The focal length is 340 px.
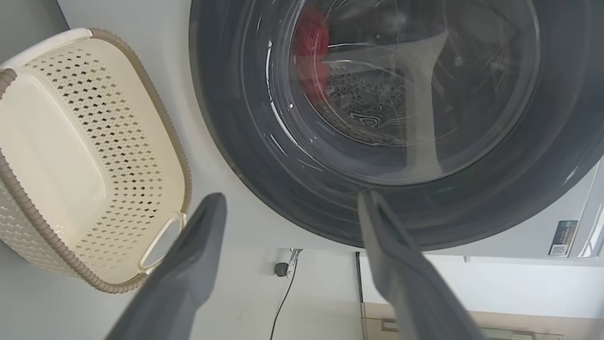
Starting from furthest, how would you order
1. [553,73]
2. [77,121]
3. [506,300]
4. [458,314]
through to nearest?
[506,300]
[77,121]
[553,73]
[458,314]

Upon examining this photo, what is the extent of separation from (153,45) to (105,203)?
0.25m

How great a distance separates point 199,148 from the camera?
491 mm

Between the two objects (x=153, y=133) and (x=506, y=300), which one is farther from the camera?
(x=506, y=300)

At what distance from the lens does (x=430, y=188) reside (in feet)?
1.42

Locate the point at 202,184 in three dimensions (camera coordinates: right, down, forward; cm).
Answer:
(-15.4, 2.3, 52.8)

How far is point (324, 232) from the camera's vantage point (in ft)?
1.54

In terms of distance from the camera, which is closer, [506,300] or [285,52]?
[285,52]

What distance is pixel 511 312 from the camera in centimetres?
303.9

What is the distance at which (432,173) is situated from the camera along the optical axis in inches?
17.59

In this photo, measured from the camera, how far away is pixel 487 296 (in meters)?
3.00

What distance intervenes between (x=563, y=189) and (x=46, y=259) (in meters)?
0.53

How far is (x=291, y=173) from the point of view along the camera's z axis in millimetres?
442

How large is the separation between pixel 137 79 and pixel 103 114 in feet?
0.26

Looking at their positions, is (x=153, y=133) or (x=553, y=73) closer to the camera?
(x=553, y=73)

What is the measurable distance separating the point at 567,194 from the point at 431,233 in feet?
0.54

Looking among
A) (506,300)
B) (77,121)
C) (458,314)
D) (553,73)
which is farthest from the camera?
(506,300)

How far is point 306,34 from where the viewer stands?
0.44m

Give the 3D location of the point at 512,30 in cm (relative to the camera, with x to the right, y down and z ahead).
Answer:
(22.1, -14.6, 35.5)

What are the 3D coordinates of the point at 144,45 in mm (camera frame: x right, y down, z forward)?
(-199, -157, 412)

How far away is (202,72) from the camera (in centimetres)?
38.1

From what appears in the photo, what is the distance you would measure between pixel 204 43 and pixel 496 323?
11.899ft

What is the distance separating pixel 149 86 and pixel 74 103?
107 millimetres
